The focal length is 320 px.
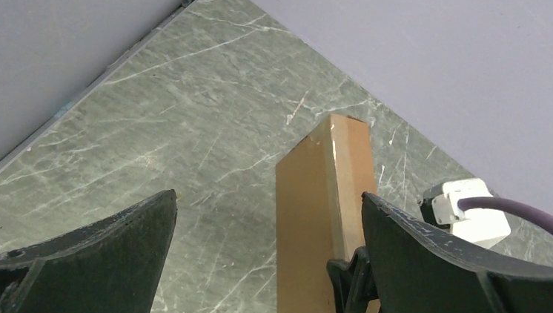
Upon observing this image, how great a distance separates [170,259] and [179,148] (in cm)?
16.6

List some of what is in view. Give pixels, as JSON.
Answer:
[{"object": "box", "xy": [316, 225]}]

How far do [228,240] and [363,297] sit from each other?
0.260 meters

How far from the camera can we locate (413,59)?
652mm

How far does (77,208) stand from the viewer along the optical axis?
0.410 metres

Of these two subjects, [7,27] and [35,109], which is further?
[35,109]

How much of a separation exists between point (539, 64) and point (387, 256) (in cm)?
65.6

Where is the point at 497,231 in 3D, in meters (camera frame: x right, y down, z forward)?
(0.154, 0.052, 0.217)

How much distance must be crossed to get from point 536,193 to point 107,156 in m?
0.938

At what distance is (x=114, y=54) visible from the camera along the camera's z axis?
0.510 m

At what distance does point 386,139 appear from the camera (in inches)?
27.91

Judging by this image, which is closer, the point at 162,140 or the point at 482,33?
the point at 162,140

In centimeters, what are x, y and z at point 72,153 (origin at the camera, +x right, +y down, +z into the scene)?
(-27.5, -0.3, 43.2)

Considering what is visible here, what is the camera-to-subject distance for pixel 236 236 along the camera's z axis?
48.3 cm

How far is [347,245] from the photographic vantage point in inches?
13.61

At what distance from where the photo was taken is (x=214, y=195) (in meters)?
0.493

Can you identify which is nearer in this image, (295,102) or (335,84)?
(295,102)

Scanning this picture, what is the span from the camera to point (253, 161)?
544 millimetres
